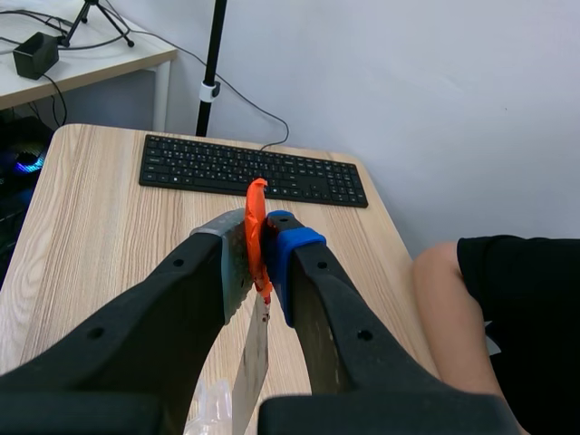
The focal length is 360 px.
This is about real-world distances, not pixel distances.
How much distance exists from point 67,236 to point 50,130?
1.972 ft

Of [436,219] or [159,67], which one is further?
[159,67]

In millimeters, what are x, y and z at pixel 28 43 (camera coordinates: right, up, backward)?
(-477, 307, -624)

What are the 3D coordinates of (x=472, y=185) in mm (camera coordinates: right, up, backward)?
(354, 61, -707)

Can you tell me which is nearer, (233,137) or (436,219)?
(436,219)

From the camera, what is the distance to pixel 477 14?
56.4 centimetres

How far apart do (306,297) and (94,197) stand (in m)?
0.528

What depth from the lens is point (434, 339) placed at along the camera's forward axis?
1.673 feet

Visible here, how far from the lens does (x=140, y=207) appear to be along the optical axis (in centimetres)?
53.2

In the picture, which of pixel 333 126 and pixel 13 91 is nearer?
pixel 13 91

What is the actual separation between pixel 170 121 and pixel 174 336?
1.038 meters

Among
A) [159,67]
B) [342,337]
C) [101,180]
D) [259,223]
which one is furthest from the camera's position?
[159,67]

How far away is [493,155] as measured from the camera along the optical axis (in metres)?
0.660

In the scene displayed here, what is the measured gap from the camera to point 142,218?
52.0 cm

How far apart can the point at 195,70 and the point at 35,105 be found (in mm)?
481

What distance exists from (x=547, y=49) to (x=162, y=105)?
0.865 meters

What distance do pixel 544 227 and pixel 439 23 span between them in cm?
43.3

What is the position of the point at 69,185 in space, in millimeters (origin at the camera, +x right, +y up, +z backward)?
(-335, 45, -519)

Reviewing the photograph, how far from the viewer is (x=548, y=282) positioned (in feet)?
1.475

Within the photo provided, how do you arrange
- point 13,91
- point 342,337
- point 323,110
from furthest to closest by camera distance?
point 323,110
point 13,91
point 342,337

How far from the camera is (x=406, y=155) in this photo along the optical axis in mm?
742

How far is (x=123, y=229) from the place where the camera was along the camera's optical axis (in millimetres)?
498

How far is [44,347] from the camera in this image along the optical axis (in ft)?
1.221
